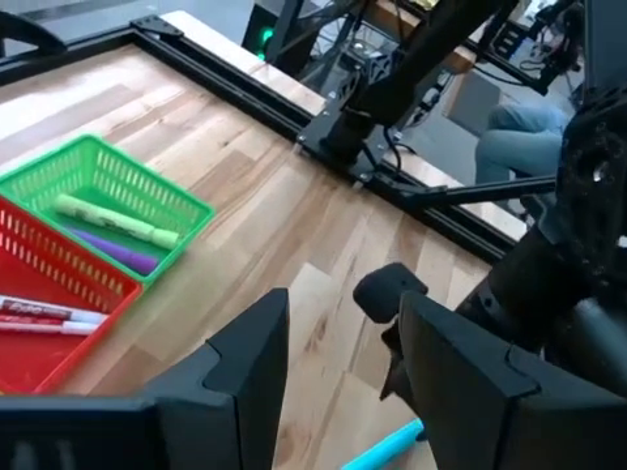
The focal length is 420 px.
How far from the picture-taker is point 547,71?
1480 millimetres

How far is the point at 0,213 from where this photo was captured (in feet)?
1.114

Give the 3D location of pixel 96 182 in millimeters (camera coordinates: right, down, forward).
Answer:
(-227, -55, 439)

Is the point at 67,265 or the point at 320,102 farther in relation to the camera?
the point at 320,102

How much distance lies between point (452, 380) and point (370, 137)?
62.9 cm

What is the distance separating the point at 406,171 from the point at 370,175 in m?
0.121

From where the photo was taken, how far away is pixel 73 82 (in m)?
0.542

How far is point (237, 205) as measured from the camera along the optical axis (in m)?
0.515

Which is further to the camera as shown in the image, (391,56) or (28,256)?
(391,56)

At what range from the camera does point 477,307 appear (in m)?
0.277

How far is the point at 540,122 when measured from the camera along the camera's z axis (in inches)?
79.81

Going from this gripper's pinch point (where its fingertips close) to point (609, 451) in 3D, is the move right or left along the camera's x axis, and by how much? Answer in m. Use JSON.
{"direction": "right", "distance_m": 0.020}

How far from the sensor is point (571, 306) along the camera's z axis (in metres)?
0.244

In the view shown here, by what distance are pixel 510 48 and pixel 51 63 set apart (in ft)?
5.170

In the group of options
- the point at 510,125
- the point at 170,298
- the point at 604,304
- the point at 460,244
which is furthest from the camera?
the point at 510,125

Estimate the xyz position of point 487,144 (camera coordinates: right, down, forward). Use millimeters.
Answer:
(778, -405, 1885)

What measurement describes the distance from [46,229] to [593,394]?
372 mm

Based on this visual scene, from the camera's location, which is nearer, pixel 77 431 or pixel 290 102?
pixel 77 431

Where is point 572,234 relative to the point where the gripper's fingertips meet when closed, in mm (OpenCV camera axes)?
(128, -20, 115)

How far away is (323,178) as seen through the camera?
62.4 centimetres

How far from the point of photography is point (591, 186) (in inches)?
8.59

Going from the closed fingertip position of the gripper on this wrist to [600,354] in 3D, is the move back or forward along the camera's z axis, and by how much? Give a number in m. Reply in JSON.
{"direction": "forward", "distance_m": 0.094}

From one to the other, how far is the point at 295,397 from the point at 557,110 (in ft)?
7.250

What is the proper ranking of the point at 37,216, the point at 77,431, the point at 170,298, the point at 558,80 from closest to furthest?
the point at 77,431 → the point at 37,216 → the point at 170,298 → the point at 558,80

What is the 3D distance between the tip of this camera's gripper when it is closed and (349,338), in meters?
0.356

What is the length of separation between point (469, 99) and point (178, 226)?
3.177 metres

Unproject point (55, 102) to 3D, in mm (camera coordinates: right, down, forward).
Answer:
(-310, -159, 506)
